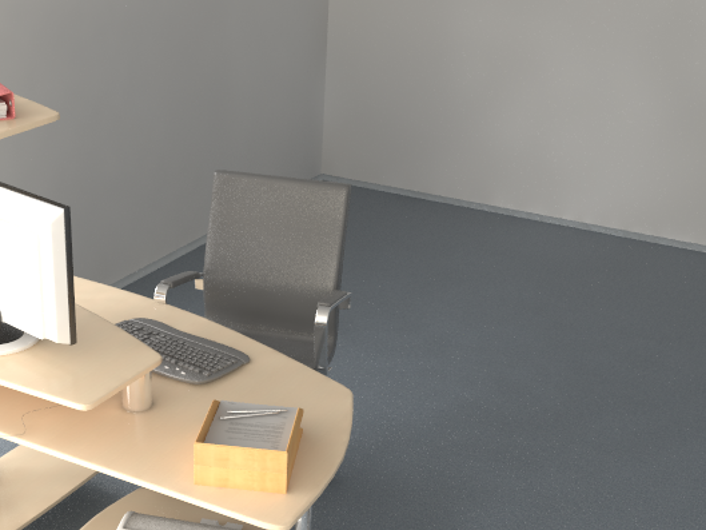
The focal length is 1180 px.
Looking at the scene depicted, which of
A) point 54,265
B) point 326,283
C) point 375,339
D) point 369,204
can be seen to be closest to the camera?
point 54,265

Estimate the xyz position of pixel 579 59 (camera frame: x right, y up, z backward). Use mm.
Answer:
(1242, 1125, -6728)

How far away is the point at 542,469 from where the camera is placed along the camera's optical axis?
4.41 meters

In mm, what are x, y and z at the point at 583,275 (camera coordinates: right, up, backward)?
(1198, -60, -6289)

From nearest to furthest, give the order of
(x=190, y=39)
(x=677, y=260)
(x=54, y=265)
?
(x=54, y=265), (x=190, y=39), (x=677, y=260)

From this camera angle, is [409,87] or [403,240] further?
[409,87]

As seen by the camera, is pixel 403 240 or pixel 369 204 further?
pixel 369 204

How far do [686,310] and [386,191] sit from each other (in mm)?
2209

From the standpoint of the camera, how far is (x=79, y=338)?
3178 millimetres

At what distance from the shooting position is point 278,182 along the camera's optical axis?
161 inches

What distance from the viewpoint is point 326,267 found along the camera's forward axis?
4.06m

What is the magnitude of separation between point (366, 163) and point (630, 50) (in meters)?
1.75

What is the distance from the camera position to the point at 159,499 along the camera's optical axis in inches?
140

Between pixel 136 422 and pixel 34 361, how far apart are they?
0.31 metres

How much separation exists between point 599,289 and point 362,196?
180 cm

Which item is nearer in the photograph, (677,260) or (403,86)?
(677,260)

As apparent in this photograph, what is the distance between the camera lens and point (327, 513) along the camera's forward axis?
13.3ft

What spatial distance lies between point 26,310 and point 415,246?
374 cm

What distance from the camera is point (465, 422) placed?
15.5 feet

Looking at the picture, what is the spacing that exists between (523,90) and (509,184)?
0.56 metres

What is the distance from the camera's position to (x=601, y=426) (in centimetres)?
475

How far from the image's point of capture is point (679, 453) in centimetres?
458

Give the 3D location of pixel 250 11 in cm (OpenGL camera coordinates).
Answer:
(-56, 136, -647)
